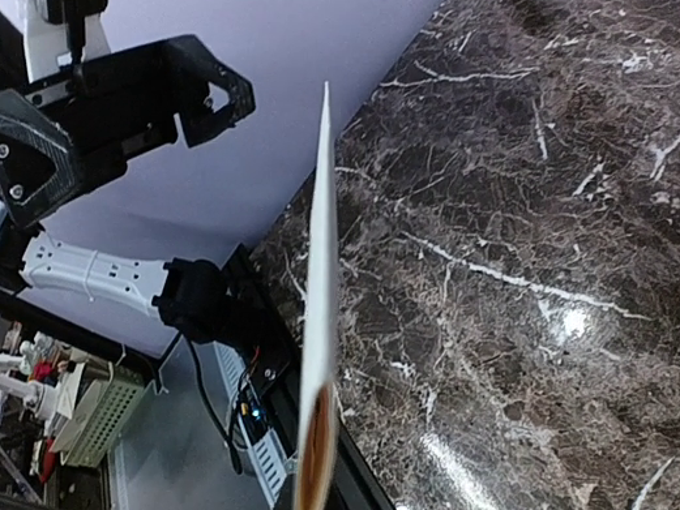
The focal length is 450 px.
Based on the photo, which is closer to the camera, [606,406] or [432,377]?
[606,406]

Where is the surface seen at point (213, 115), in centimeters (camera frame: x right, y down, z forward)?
(-6.4, -7.1, 21.4)

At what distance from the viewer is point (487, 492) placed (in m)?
0.286

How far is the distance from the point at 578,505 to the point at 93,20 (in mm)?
412

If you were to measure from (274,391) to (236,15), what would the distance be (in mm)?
526

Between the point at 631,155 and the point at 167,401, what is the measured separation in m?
0.734

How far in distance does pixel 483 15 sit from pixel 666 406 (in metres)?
0.553

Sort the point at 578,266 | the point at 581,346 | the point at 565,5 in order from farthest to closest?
the point at 565,5 > the point at 578,266 > the point at 581,346

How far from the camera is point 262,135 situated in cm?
67.5

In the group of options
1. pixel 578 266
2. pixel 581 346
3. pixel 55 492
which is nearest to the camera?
pixel 581 346

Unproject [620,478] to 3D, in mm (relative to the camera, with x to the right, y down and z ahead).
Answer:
(184, 141, 226)

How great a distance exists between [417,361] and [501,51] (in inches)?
15.39

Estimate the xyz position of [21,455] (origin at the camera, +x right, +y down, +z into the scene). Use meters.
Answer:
(-2.487, 1.593, 2.649)

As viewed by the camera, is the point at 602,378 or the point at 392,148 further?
the point at 392,148

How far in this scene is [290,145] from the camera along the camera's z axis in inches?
27.60

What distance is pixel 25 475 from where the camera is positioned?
252.7 centimetres

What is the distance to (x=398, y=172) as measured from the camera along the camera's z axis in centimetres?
54.1

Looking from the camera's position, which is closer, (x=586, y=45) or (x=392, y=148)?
(x=586, y=45)

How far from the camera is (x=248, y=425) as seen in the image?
0.512 meters

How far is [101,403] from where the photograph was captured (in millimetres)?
727

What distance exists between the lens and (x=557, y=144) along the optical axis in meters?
0.385

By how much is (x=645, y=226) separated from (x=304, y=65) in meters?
0.539

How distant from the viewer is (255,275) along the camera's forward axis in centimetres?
66.9
